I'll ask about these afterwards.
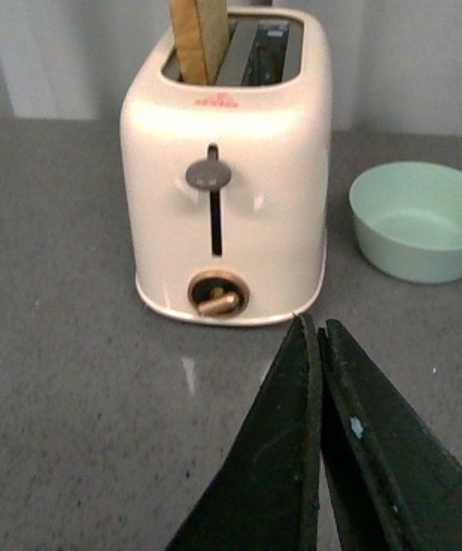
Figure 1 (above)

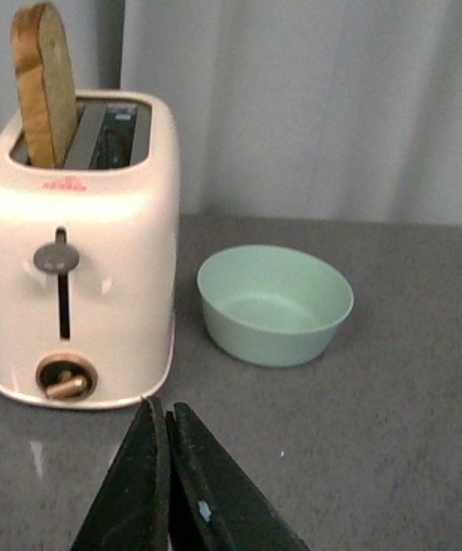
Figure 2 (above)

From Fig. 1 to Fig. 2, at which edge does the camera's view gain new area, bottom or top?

top

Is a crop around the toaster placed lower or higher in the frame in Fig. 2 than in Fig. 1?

lower

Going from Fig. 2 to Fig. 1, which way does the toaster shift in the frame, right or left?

right

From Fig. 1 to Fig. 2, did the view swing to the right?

yes

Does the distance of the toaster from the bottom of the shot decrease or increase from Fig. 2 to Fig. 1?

increase

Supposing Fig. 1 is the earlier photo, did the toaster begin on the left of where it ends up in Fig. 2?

no

